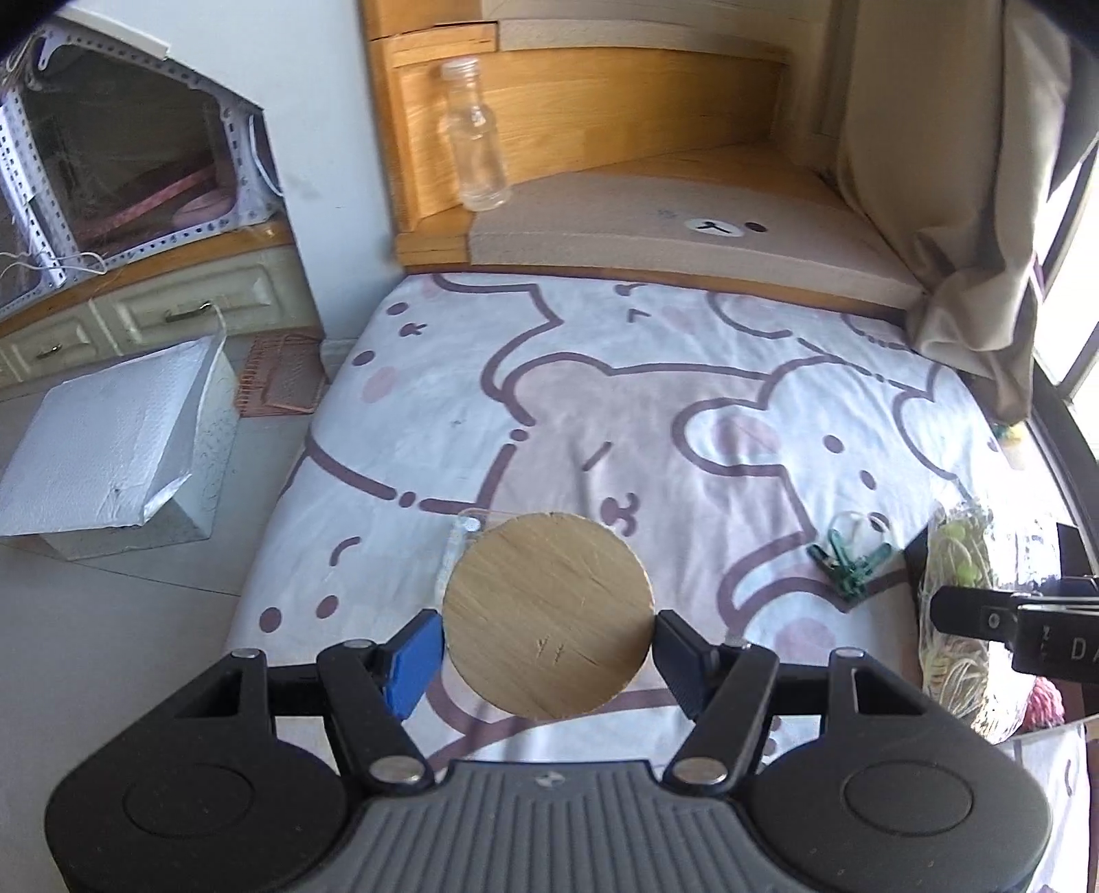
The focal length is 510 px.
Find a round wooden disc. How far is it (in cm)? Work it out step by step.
Location: (547, 616)
Edges: (541, 513), (549, 722)
Span in the image = sqrt((549 - 541)^2 + (722 - 513)^2) = 209 px
True span: about 6.4 cm
Distance = focal length * true span / span in the image = 510 * 6.4 / 209 = 15.6 cm
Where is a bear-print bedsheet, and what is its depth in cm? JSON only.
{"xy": [688, 384], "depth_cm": 43.1}
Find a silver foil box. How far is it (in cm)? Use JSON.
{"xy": [118, 453], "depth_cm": 44.2}
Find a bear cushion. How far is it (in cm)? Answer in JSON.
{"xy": [688, 225], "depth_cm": 49.9}
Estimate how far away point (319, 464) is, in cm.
38.8
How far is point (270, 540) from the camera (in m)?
0.350
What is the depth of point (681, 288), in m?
0.522
